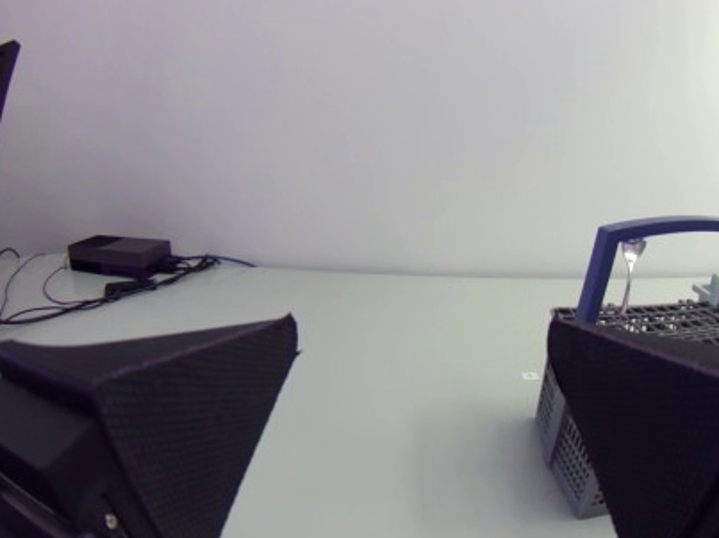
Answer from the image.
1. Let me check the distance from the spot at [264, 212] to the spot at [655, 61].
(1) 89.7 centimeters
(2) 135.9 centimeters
(1) 89.7 centimeters
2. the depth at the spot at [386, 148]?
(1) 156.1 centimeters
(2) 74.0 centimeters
(2) 74.0 centimeters
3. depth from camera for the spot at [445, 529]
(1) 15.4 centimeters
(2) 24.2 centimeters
(2) 24.2 centimeters
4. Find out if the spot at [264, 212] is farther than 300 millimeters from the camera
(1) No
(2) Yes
(2) Yes
